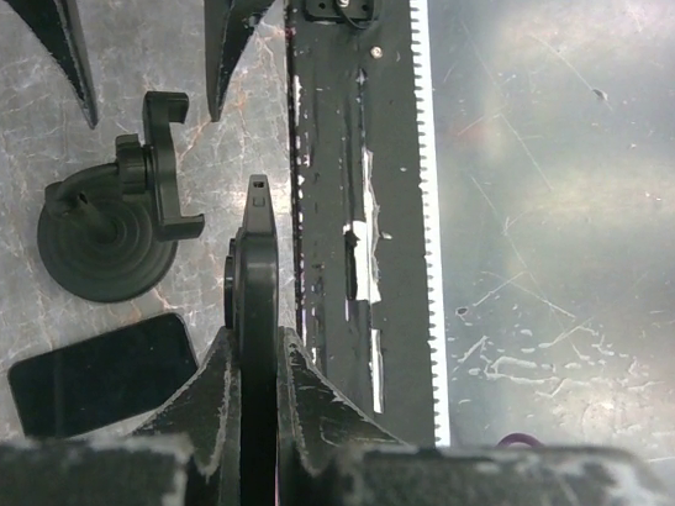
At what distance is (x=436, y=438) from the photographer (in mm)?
475

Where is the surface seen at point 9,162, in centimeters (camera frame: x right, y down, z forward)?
(-27.2, -7.6, 41.5)

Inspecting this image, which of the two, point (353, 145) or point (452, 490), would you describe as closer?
point (452, 490)

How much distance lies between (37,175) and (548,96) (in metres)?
0.472

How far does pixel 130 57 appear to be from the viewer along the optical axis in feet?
1.474

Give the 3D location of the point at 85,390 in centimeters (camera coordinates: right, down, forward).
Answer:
(-20.2, 11.1, 40.5)

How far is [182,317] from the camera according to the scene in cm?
43.6

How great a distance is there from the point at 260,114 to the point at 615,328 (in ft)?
1.260

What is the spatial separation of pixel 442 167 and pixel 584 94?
16.6 centimetres

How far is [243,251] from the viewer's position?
0.106m

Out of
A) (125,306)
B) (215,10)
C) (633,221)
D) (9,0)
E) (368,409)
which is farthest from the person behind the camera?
(633,221)

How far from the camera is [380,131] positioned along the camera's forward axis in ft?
1.624

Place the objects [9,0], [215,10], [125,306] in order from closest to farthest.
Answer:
[9,0], [215,10], [125,306]

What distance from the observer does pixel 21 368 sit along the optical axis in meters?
0.395

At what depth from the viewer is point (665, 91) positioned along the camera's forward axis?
57.2 cm

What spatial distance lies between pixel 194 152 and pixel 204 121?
1.14 inches

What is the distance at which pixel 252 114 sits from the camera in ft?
1.543

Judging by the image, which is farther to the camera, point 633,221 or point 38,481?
point 633,221

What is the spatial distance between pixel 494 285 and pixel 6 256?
423mm

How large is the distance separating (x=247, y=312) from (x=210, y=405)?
0.021 meters

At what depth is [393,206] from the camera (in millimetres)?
490

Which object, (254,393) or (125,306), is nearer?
(254,393)

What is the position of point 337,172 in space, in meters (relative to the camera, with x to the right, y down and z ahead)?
(-0.001, -0.072, 0.483)
